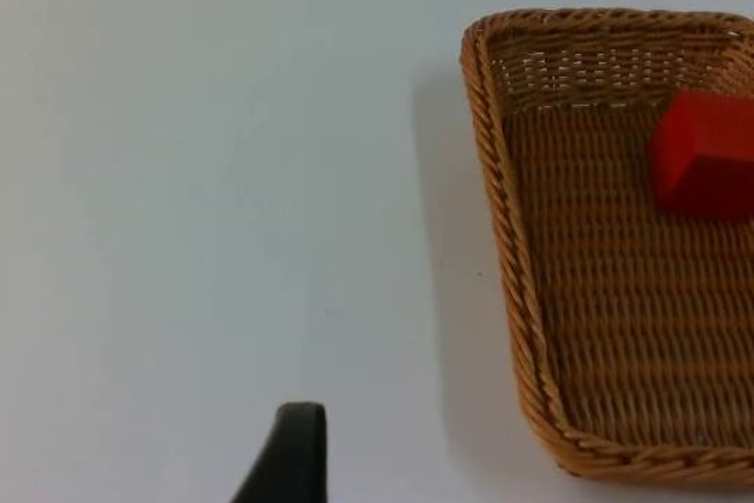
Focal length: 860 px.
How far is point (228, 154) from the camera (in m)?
0.540
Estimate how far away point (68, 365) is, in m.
0.445
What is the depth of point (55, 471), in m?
0.410
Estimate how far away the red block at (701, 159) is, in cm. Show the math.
Real size: about 6.7 cm
Opposite edges: (701, 93), (701, 216)
Size in the image = 216 - 93 = 123 px
Distance = focal length * real size / size in the image = 860 * 6.7 / 123 = 46.8 cm
